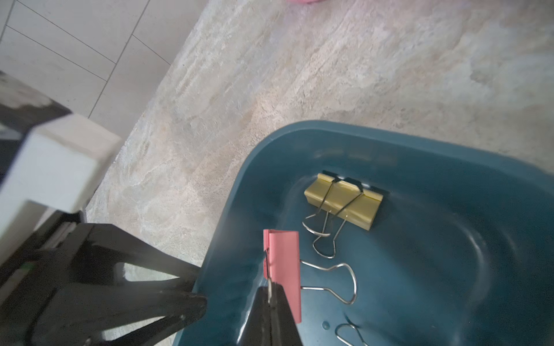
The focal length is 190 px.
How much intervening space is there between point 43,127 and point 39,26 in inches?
16.35

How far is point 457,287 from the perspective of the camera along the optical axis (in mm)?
116

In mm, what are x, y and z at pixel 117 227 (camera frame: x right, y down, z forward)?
(-107, 29, 137)

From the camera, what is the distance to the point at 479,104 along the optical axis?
5.02 inches

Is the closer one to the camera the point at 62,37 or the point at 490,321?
the point at 490,321

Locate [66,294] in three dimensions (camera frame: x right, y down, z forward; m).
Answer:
(-0.096, 0.049, 0.092)

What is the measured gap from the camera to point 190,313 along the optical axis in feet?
0.415

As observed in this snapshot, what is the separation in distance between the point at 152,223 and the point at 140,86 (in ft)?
0.966

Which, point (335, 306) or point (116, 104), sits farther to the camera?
point (116, 104)

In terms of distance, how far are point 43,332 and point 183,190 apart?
19.7 cm

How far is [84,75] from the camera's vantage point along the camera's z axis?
0.362 meters

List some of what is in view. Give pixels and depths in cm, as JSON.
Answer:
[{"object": "pink binder clip", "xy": [284, 267], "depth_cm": 11.2}]

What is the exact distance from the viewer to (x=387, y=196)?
0.462ft

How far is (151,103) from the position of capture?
362mm

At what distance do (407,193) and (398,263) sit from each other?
0.045 meters

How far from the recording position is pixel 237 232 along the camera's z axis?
14.8cm

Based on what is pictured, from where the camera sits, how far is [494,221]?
0.338 ft

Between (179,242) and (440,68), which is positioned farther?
(179,242)
